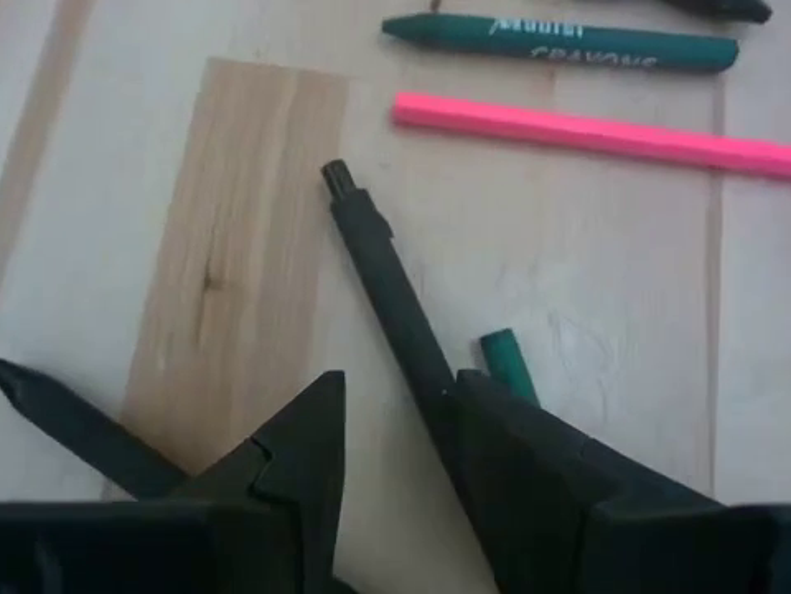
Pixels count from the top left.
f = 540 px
Give the two-axis move, ignoring depth, that centers the gripper on the thin black pen. [meters] Digits only. Positive means left and up. Answer: 0.002, 0.009
In the image from the wrist camera, what shift lines the gripper up on the pink pencil, in meters? Digits only. Use signs: + is left and up. Answer: -0.059, 0.047
What's the left-right, up-down, front-back correction to get the jaws on the dark green crayon, in meters? Digits only. Count left and up and forward as positive. Answer: -0.042, 0.069, 0.053
Along the gripper's pointing direction, how far is the fingertip plane from the pink pencil, in meters? Digits only. Answer: 0.039
